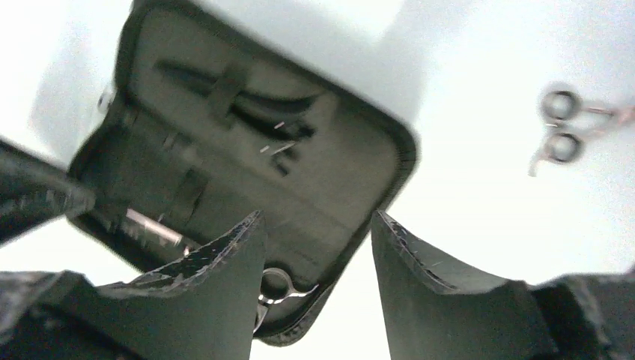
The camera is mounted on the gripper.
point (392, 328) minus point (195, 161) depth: -133 millimetres
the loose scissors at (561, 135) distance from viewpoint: 244 millimetres
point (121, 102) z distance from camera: 237 millimetres
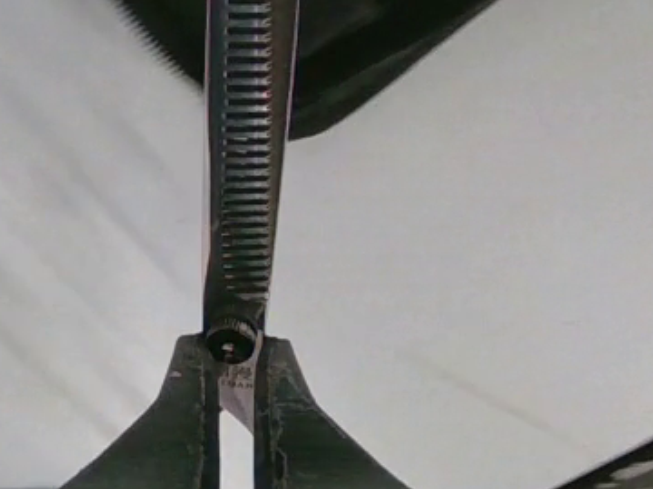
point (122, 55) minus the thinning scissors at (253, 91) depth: 99 millimetres
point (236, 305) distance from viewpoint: 130 millimetres
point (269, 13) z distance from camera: 108 millimetres
